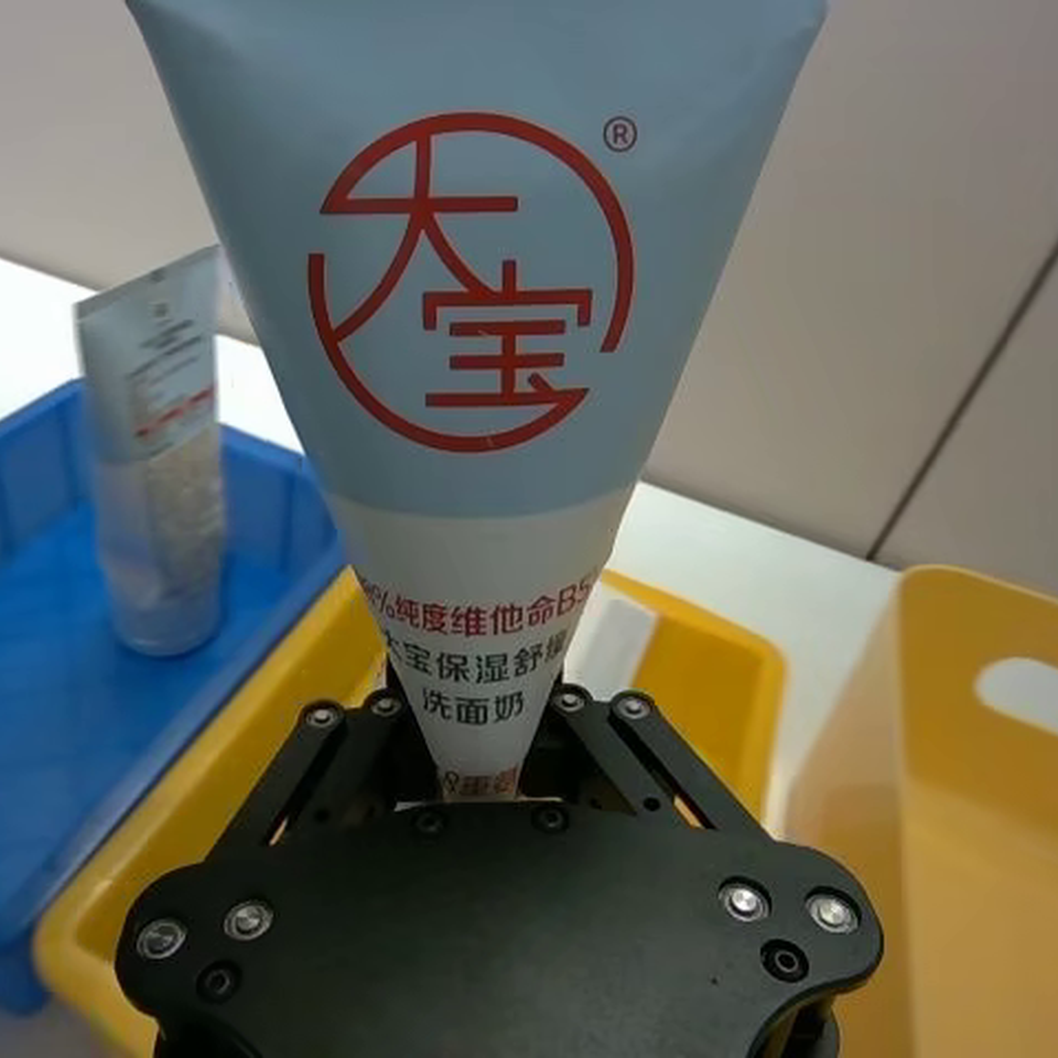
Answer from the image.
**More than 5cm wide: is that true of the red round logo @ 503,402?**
No.

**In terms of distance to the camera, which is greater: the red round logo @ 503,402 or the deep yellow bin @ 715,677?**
deep yellow bin

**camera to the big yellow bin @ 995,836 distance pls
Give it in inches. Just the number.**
15.4

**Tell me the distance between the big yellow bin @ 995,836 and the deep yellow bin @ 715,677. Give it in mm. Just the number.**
155

